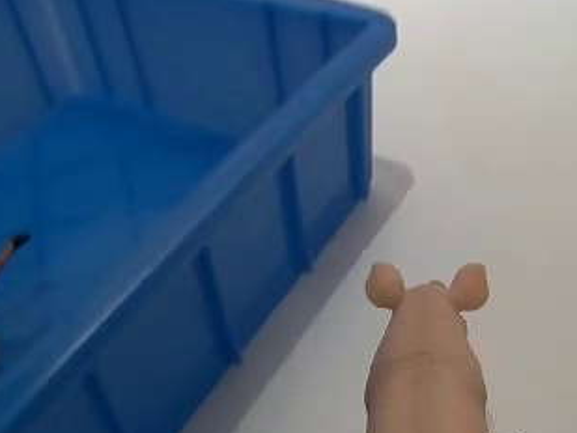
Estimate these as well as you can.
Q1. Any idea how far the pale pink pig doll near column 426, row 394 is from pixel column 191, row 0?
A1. The distance is about 0.209 m.

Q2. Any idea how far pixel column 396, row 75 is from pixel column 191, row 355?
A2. The distance is about 0.214 m.

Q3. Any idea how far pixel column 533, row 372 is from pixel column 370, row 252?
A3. The distance is about 0.080 m.

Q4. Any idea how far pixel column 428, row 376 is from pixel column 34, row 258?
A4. The distance is about 0.184 m.

